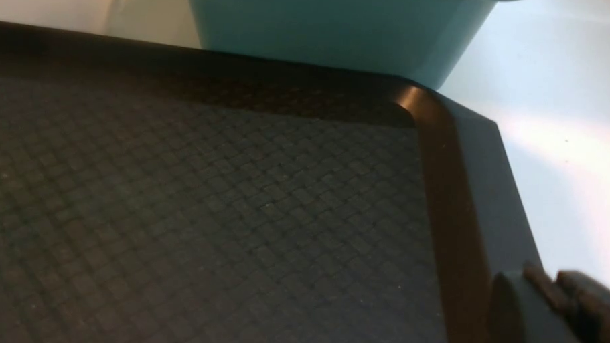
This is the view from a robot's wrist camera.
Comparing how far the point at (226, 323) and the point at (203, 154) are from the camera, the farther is the point at (203, 154).
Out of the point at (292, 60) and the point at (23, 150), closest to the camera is the point at (23, 150).
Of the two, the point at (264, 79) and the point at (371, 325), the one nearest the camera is the point at (371, 325).
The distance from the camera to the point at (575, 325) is 0.09 meters.
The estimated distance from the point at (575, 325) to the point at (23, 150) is 0.31 meters.
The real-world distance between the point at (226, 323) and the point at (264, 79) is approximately 0.19 meters.
